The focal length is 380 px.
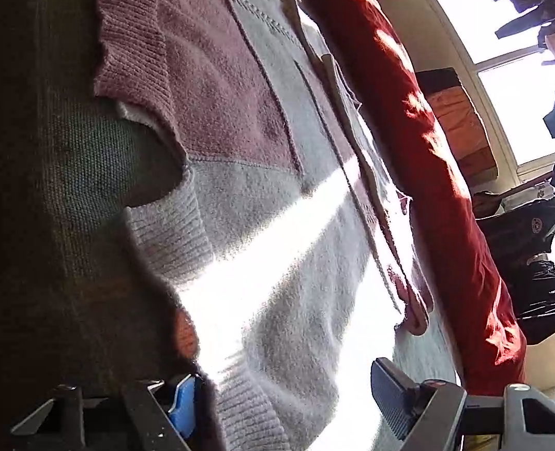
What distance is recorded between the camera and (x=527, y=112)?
2.159m

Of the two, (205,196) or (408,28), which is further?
(408,28)

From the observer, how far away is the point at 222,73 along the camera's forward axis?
0.741ft

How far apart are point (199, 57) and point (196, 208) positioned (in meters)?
0.096

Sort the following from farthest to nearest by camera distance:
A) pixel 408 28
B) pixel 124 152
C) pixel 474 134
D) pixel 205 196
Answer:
1. pixel 408 28
2. pixel 474 134
3. pixel 205 196
4. pixel 124 152

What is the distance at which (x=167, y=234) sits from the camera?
0.145 m

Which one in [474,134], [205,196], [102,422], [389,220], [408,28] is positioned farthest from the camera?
[408,28]

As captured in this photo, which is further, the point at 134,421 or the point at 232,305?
the point at 232,305

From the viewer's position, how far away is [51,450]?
52 mm

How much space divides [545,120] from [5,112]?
2564 mm

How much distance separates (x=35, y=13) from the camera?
0.414 feet

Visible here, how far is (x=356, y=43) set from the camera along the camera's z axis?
824mm

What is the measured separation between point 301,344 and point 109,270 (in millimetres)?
110

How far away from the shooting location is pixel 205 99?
19.8 cm

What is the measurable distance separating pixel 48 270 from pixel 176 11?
16.3 centimetres

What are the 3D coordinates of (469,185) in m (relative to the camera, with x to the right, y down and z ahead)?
(1.051, -0.244, 1.944)

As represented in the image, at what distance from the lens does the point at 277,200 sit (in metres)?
0.228

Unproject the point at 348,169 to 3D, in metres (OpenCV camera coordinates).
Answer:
(0.071, -0.057, 0.384)

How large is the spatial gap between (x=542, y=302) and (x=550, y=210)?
655 millimetres

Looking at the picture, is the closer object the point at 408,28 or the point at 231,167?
the point at 231,167

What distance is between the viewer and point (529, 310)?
1.784m

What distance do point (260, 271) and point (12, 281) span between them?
0.118 metres

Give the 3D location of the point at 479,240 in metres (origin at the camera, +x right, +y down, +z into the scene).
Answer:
(0.517, 0.026, 0.896)
